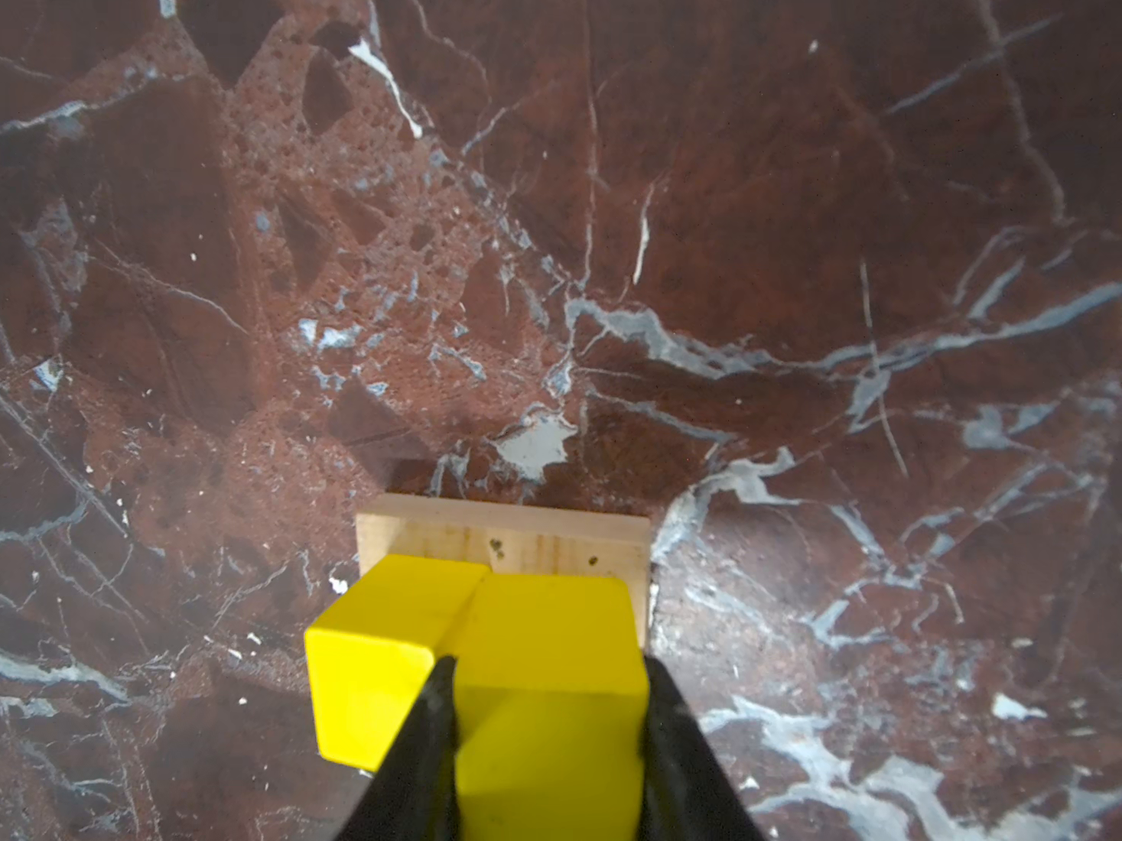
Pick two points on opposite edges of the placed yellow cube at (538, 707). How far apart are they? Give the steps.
Real span ≈ 2.8 cm
Edges: (456, 707), (645, 707)
Span in pixels = 645 − 456 = 189 px
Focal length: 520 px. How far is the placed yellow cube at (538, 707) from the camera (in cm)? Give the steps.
Depth = focal length × real span / span in pixels = 520 × 2.8 / 189 = 7.7 cm
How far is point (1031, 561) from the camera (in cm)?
10.9
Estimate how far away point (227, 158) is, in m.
0.14
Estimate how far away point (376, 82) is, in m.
0.13
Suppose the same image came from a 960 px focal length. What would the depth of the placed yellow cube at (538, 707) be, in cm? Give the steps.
Depth = focal length × real span / span in pixels = 960 × 2.8 / 189 = 14.2 cm
